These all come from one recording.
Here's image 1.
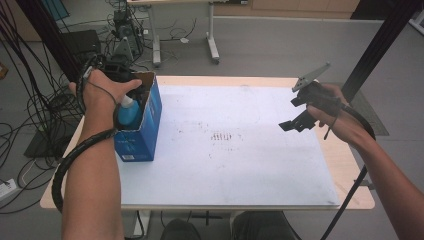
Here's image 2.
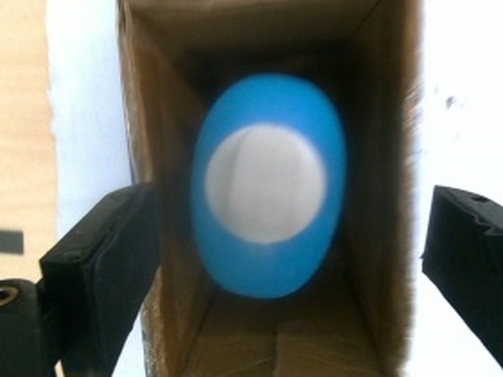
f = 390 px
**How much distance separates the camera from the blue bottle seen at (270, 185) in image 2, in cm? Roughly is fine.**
12cm

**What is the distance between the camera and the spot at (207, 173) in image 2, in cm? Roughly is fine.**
12cm

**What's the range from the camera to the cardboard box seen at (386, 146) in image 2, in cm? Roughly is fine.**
15cm

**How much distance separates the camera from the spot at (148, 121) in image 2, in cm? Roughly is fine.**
14cm

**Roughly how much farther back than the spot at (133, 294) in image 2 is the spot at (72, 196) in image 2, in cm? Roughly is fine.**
24cm

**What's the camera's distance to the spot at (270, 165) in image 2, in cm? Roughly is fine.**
12cm

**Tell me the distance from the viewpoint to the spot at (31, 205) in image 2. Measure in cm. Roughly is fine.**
34cm

